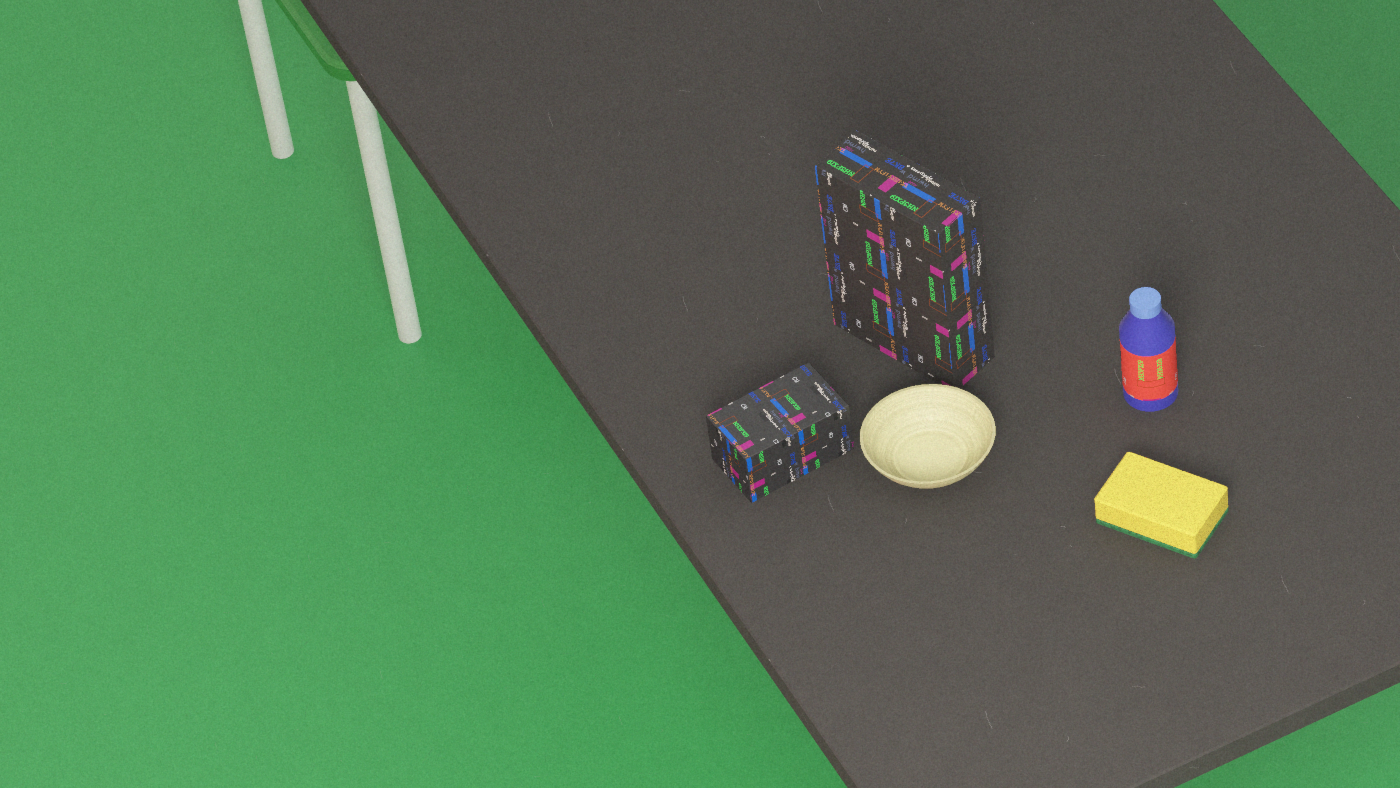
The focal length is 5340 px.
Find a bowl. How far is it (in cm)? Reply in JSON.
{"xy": [927, 435], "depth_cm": 516.3}
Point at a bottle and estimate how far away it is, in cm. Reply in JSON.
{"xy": [1148, 353], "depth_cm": 510.2}
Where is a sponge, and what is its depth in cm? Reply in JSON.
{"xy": [1161, 505], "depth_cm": 502.9}
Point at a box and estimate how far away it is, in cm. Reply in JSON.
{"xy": [780, 432], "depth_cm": 510.6}
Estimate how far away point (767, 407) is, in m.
5.130
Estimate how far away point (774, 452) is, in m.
5.104
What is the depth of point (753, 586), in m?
5.058
